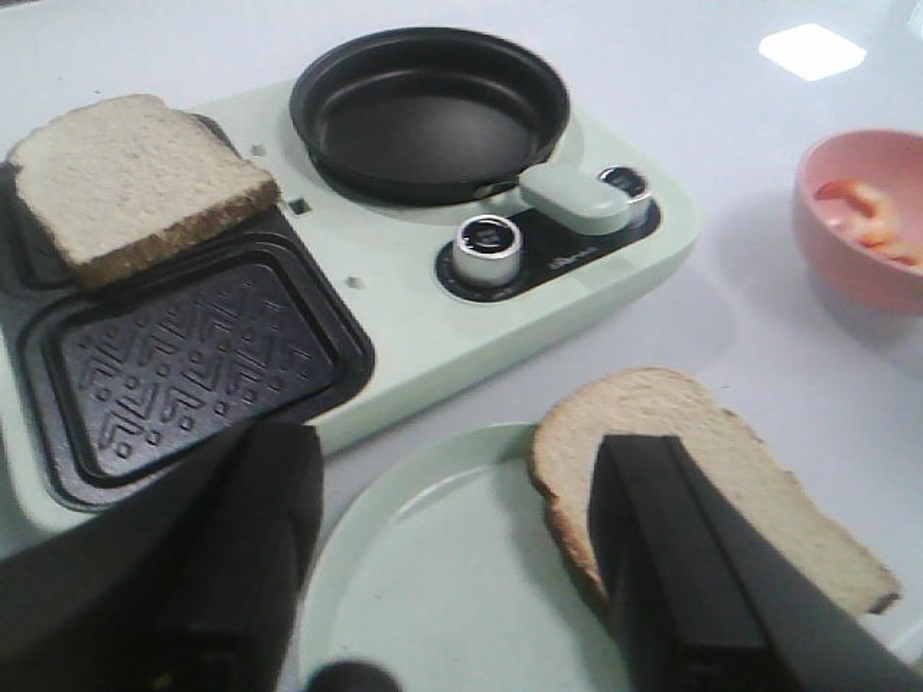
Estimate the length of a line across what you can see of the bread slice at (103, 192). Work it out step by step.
True size: about 10.4 cm
Opposite edges: (40, 224), (216, 137)
Size in pixels = sqrt((216 - 40)^2 + (224 - 137)^2) = 196 px
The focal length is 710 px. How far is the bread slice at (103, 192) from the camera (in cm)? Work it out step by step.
Depth = focal length * true size / size in pixels = 710 * 10.4 / 196 = 37.7 cm
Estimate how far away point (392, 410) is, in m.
0.322
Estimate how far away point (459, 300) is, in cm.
34.3
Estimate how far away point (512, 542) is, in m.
0.319
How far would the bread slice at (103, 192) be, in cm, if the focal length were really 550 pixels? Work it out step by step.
Depth = focal length * true size / size in pixels = 550 * 10.4 / 196 = 29.2 cm
